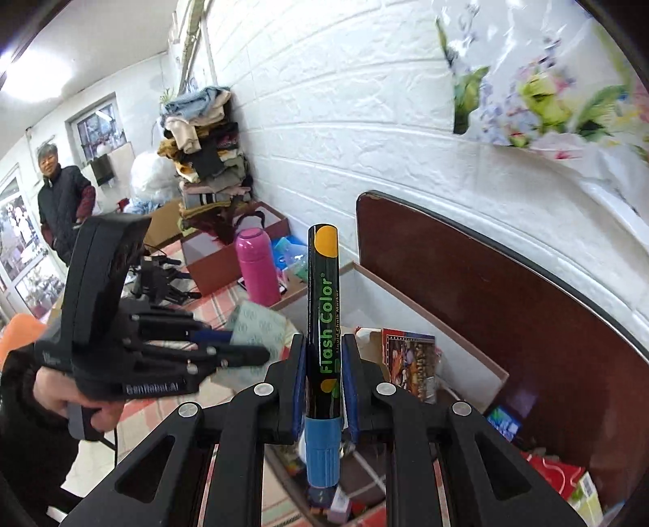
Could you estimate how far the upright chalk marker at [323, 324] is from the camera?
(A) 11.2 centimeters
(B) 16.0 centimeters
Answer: A
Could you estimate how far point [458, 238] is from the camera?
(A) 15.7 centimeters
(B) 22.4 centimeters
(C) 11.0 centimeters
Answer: B
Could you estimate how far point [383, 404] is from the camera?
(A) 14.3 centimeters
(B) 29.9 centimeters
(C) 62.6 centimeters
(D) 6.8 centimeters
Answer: D
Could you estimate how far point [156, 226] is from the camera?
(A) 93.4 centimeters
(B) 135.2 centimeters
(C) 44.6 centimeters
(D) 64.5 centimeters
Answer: A
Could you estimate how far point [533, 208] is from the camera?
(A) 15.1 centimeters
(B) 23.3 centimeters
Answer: A
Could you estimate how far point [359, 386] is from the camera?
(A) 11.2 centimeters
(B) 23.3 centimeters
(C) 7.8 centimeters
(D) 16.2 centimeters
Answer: C
